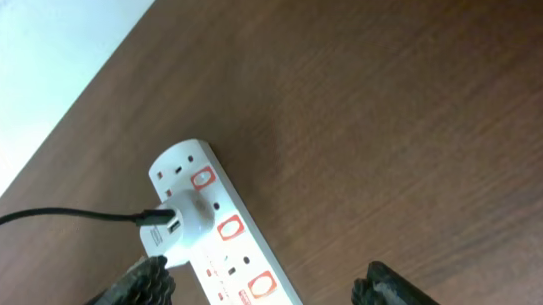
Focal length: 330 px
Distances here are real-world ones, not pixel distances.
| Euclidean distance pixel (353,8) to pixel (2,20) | 35.8 cm |
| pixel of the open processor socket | open processor socket not visible |
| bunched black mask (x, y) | not in view |
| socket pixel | (236,247) |
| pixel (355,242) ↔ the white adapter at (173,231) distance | 14.7 cm |
